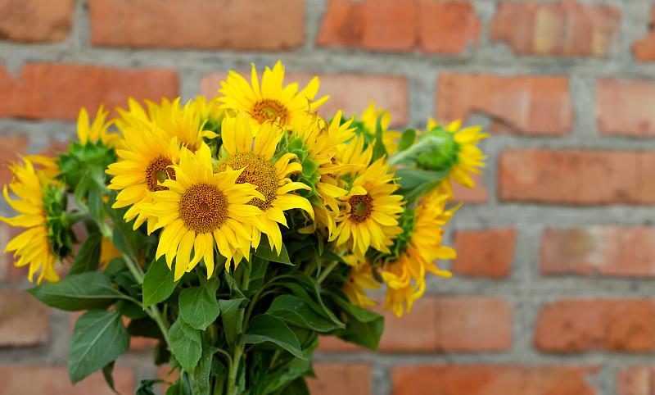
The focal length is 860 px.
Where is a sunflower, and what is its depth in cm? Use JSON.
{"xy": [263, 174], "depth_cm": 69.3}
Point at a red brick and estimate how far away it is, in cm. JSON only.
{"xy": [343, 93], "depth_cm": 114.6}
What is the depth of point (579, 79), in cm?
118.2
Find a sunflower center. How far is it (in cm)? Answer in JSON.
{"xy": [254, 175], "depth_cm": 69.3}
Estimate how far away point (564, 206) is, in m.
1.18
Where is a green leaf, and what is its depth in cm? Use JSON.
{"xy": [78, 292], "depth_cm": 80.6}
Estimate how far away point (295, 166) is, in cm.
68.6
